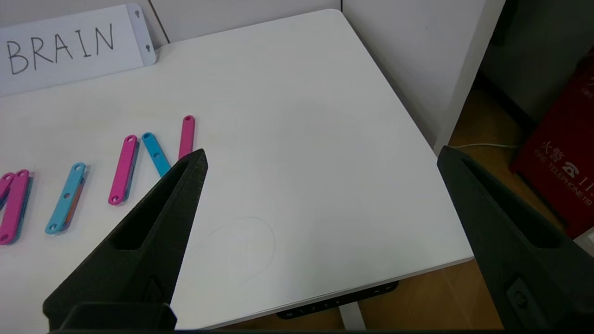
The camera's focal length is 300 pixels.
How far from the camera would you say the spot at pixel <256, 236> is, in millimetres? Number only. 362
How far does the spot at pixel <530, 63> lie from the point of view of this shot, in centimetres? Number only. 124.5
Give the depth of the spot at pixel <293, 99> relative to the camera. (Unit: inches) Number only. 19.9
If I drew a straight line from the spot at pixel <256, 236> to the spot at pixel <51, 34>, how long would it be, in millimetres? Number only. 596
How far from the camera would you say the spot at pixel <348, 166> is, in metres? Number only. 0.409
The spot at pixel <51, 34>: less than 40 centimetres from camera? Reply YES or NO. NO
